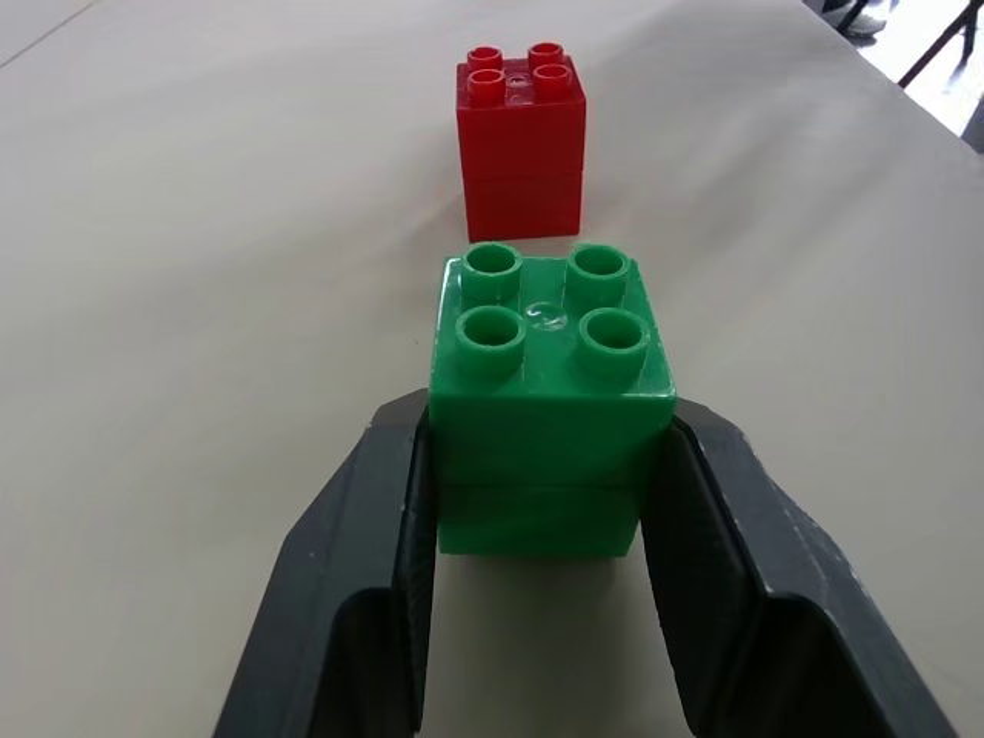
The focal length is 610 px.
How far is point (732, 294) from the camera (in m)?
0.152
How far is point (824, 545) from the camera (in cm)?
6.3
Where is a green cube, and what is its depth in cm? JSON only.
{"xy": [545, 403], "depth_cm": 7.8}
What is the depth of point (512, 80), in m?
0.166
